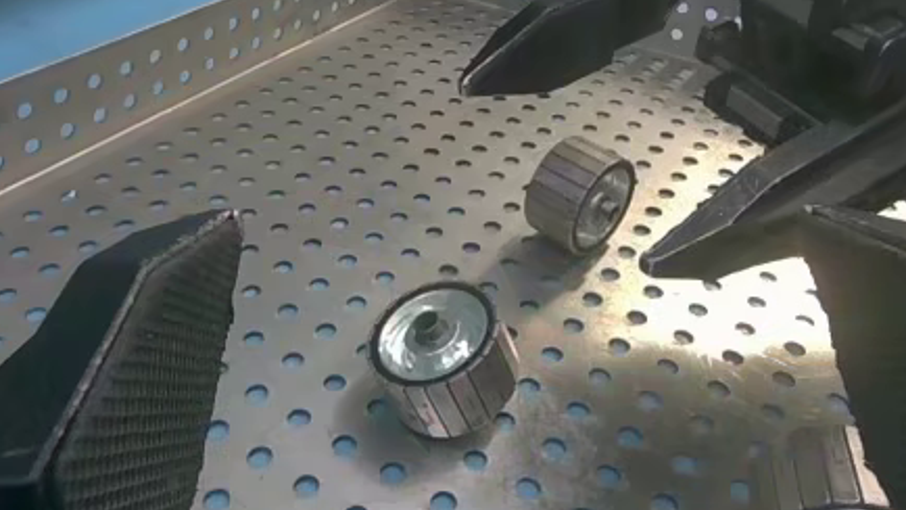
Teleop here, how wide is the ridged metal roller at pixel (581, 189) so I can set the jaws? Around 3.5 cm.
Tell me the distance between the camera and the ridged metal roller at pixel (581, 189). Around 26.0 cm.
